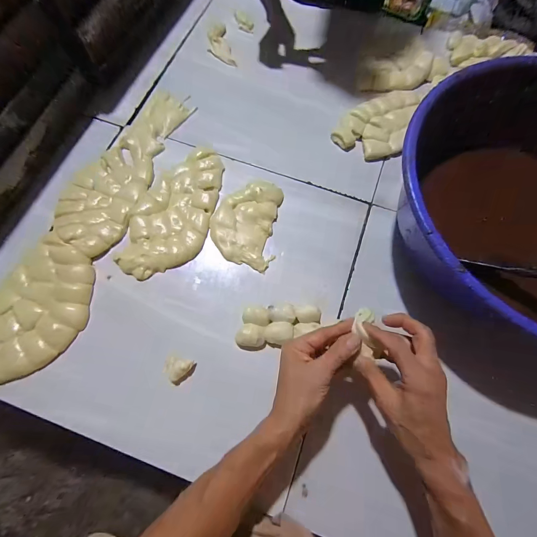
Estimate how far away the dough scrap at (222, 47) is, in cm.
59.6
